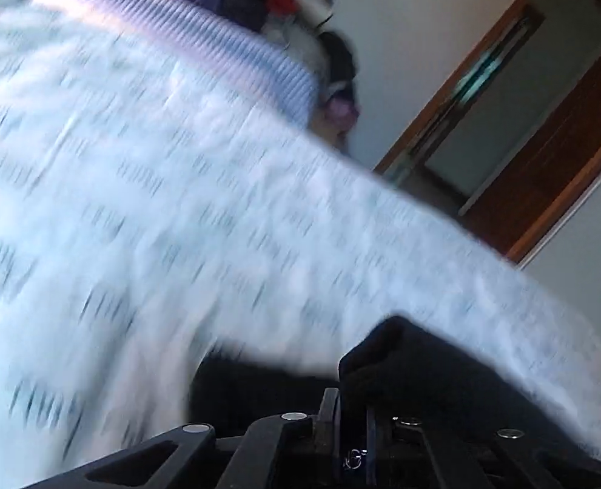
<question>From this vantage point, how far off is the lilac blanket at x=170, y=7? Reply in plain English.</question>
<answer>From the lens, the lilac blanket at x=170, y=7 is about 0.922 m away.</answer>
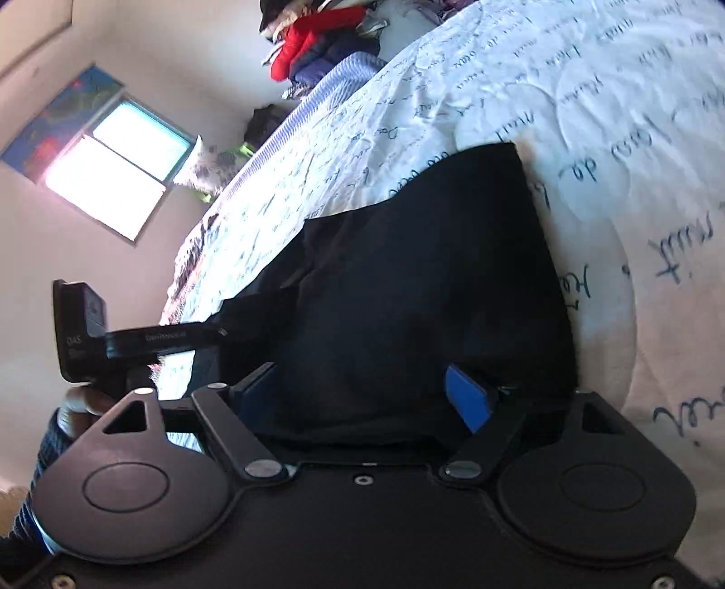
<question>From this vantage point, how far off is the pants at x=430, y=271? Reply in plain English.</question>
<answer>From the lens, the pants at x=430, y=271 is about 0.177 m away.</answer>
